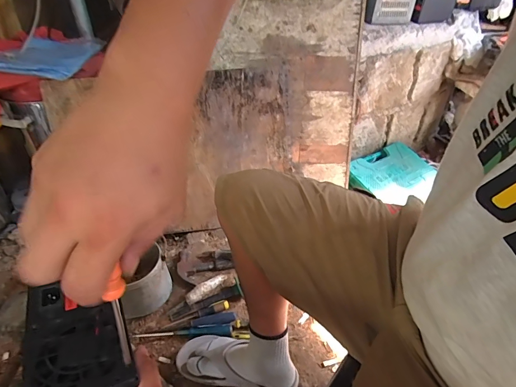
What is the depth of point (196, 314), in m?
0.846
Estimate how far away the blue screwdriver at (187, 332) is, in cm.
82.7
